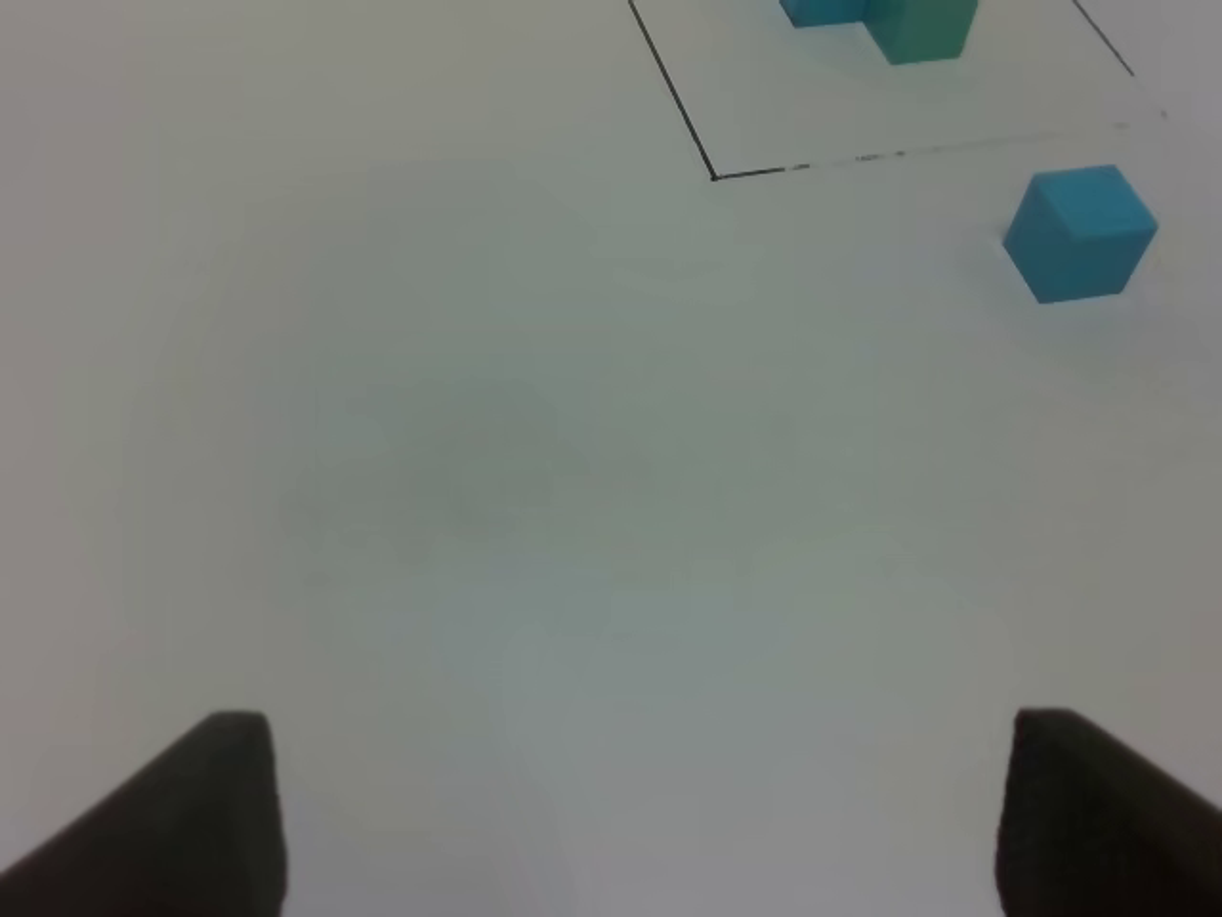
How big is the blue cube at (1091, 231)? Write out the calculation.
Physical span ≈ 6.3 cm
Endpoints: (1003, 244), (1156, 223)
Span in pixels = √((1156 - 1003)² + (244 - 223)²) = 154 px
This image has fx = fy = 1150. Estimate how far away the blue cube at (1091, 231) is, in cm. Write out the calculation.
Distance = focal length · physical span / span in pixels = 1150 · 6.3 / 154 = 47.0 cm
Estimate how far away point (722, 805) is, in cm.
34.8
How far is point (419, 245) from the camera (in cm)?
48.8
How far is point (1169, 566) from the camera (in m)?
0.413
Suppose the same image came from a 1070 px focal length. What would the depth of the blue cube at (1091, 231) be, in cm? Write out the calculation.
Distance = focal length · physical span / span in pixels = 1070 · 6.3 / 154 = 43.8 cm
